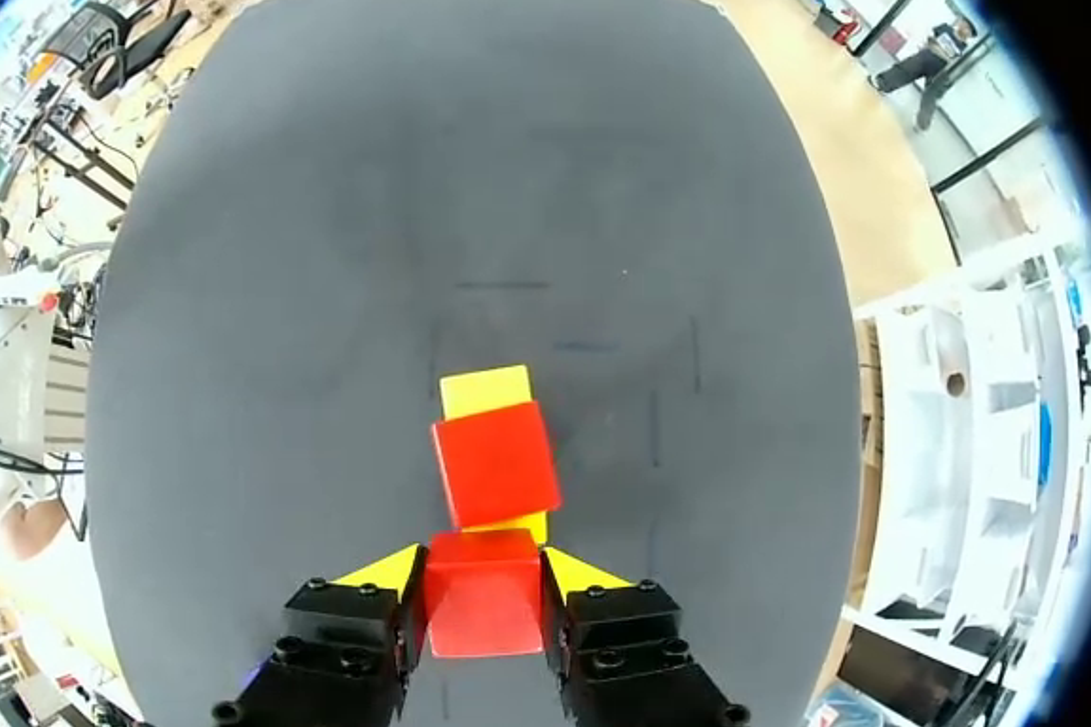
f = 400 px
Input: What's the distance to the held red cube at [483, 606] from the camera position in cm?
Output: That's 9 centimeters.
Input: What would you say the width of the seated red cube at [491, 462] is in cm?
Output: Somewhere near 3 centimeters.
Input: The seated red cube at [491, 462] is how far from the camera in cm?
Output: The camera is 11 centimeters from the seated red cube at [491, 462].
